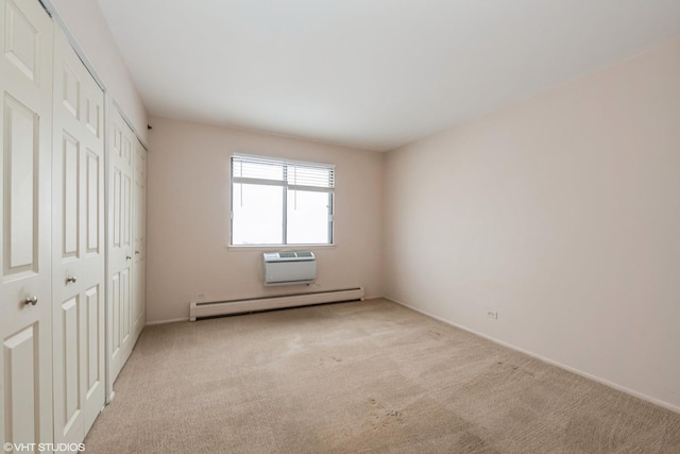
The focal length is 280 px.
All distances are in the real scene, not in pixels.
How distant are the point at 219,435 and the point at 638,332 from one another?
10.2 feet

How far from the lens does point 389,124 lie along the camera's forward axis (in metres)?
3.80

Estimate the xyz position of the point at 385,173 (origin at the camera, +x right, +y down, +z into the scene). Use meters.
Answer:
(0.82, -0.97, 5.14)

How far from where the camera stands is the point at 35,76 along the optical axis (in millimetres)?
1134

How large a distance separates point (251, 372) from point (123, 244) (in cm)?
159

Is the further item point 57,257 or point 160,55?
point 160,55

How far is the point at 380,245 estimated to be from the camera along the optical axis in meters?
5.17

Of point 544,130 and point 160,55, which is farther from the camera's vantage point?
point 544,130

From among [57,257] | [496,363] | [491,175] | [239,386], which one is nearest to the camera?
[57,257]

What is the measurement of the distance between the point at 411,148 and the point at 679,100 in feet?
9.34

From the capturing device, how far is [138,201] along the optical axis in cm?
309

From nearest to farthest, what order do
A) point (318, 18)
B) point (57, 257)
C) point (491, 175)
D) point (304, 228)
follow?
point (57, 257) → point (318, 18) → point (491, 175) → point (304, 228)

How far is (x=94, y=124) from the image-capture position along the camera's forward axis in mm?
1761

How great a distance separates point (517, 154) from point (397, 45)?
1.81 metres

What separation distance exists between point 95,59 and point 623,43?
3638mm

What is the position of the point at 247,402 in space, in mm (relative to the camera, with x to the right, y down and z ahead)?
(-670, 1263, 2027)

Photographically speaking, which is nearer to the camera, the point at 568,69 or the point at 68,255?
the point at 68,255

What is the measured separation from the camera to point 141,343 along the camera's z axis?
297 centimetres

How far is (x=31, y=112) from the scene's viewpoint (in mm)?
1104

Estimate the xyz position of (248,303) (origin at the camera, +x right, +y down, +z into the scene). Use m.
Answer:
(-1.31, 1.09, 4.01)

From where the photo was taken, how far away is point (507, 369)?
2559 mm

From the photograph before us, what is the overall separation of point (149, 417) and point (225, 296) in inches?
85.1

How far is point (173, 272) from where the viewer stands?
12.1 feet
